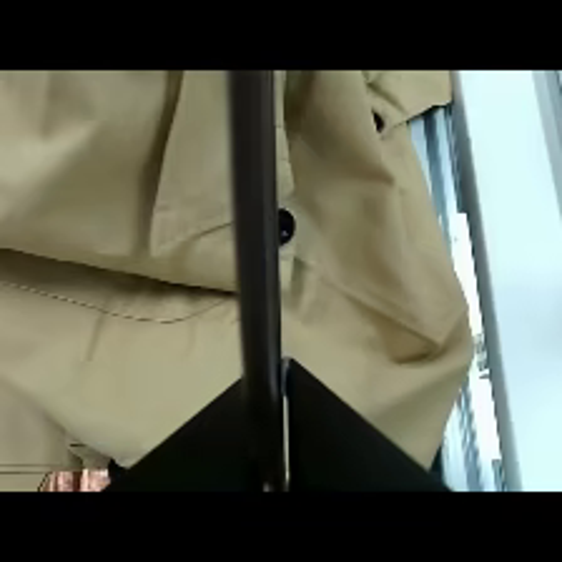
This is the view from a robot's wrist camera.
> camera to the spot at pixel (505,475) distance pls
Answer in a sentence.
The spot at pixel (505,475) appears at a camera distance of 35.1cm.
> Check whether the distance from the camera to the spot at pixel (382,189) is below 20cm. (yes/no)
No.
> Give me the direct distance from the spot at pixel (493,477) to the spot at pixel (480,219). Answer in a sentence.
The Euclidean distance from the spot at pixel (493,477) to the spot at pixel (480,219) measures 16.7cm.
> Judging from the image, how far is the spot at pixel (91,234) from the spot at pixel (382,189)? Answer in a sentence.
The 3D distance between the spot at pixel (91,234) and the spot at pixel (382,189) comes to 16.4cm.
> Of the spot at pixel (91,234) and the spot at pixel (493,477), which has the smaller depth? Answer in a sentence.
When the spot at pixel (91,234) and the spot at pixel (493,477) are compared by distance to the camera, the closer is the spot at pixel (91,234).
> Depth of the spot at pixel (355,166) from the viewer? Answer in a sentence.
From the viewpoint of this photo, the spot at pixel (355,166) is 35.0cm away.
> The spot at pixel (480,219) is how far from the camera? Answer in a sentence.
The spot at pixel (480,219) sits 40.6cm from the camera.
